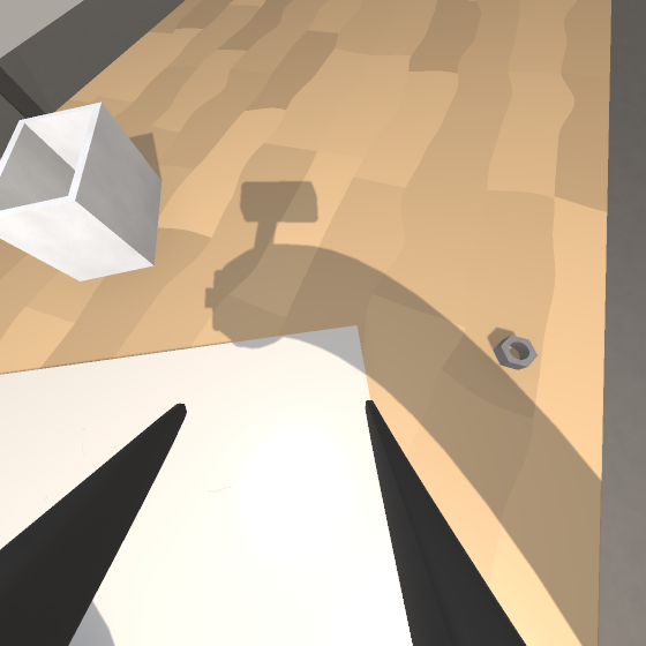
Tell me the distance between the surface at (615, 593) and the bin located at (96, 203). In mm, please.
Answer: 1533 millimetres
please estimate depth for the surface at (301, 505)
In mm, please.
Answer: 151 millimetres
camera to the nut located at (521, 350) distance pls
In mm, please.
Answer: 171 millimetres
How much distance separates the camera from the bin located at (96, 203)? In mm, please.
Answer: 182 millimetres
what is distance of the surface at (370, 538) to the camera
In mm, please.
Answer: 142 millimetres
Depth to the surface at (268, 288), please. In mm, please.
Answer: 212 millimetres
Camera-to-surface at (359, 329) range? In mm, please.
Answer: 192 millimetres
